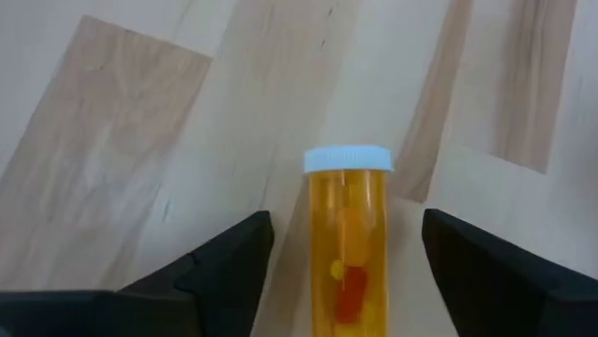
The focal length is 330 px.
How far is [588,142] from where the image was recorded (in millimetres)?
111

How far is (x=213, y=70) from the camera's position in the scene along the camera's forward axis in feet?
0.35

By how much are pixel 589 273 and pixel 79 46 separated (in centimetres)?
18.0

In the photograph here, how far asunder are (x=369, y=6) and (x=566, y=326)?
0.10 metres

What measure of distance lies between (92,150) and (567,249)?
15.4 cm

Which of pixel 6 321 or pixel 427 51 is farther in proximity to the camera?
pixel 427 51

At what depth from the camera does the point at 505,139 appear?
0.358ft

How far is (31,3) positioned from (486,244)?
149mm

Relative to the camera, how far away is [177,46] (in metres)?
0.11

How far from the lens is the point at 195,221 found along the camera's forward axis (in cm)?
10.0

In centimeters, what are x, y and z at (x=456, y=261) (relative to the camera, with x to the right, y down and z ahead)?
(4.0, 2.3, 8.2)

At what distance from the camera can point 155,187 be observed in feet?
0.33

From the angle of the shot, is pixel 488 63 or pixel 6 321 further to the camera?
pixel 488 63

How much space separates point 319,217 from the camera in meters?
0.09

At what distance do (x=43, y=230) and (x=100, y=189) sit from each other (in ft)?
0.06

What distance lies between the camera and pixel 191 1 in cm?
11.0

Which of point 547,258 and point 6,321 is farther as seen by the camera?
point 547,258

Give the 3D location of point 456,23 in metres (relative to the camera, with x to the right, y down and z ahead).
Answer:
(0.056, -0.051, 0.114)

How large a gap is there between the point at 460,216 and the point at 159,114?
3.95 inches

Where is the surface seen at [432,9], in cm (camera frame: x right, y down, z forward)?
(4.7, -5.6, 11.4)

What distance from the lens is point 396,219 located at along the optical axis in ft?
0.34
